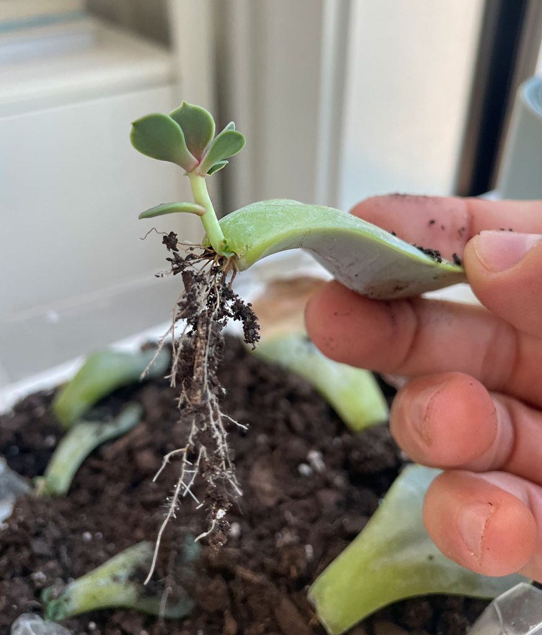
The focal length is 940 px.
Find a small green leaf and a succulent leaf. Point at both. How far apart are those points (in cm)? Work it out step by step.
Small green leaf: at (329, 378), depth ≈ 22.5 cm
Succulent leaf: at (104, 380), depth ≈ 22.3 cm
Gap across the image ≈ 5.4 cm
Depth gap = 22.5 − 22.3 = 0.2 cm
Straight-line distance = √(gap across the image² + depth gap²) = √(5.4² + 0.2²) = 5.4 cm
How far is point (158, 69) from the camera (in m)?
0.258
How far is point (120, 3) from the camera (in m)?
0.279
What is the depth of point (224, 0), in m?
0.267
